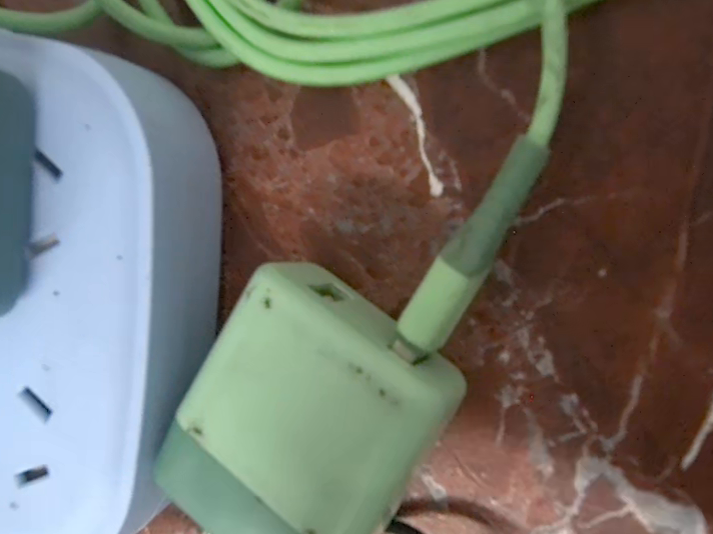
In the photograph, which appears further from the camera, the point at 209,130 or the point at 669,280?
the point at 209,130

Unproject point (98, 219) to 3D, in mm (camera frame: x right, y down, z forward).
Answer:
(-47, -8, 121)

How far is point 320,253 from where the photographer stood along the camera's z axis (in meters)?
0.14

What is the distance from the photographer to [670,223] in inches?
4.58

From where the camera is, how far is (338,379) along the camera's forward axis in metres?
0.11

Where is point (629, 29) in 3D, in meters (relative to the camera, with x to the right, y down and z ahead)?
(0.046, -0.037, 0.117)

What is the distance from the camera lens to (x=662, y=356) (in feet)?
0.39

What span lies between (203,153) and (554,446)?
86 mm

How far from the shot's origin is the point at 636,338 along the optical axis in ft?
0.39

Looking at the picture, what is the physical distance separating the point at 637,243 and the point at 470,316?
0.104 ft

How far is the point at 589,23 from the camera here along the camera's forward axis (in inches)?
4.68

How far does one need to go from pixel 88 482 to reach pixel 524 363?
0.279 ft

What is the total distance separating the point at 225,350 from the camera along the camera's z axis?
12.0 centimetres

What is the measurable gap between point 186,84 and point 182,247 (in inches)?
1.52

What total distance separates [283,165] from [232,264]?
0.076 feet

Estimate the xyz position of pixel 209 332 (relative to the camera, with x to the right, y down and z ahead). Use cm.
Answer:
(-3.1, 1.3, 14.0)

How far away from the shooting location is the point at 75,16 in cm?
14.4

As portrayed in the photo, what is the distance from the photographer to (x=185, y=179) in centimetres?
12.8

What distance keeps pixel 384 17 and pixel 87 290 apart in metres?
0.07
